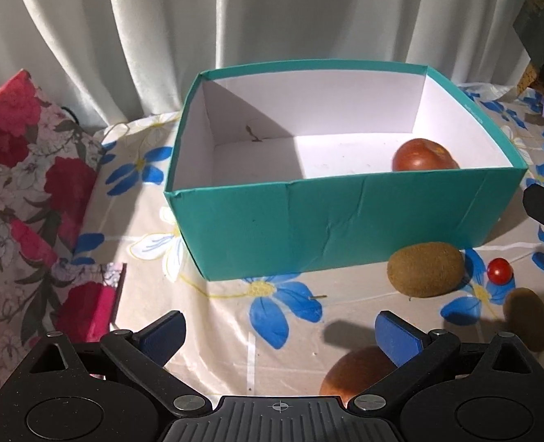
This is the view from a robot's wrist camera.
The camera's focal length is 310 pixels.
Need depth of the surface at (192, 39) from the camera. Use millimetres. Roughly is fine.
381 millimeters
For the surface at (209, 6) and the surface at (207, 379), which is farther from the camera?
The surface at (209, 6)
Checking: how far is the surface at (358, 304) from my camera right now, in millimetres? Roughly is fine.
242 millimeters
Who's closer to the camera, the surface at (450, 285) or the surface at (206, 438)?
The surface at (206, 438)
